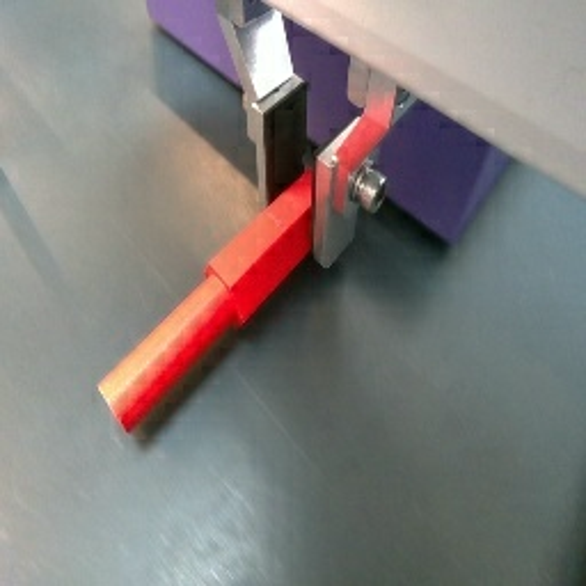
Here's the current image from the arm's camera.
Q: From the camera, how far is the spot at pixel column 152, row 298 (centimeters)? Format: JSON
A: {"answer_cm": 14.4}
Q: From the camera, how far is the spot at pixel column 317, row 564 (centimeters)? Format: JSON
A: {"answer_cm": 10.4}
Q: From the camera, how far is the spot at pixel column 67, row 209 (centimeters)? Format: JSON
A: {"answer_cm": 16.7}
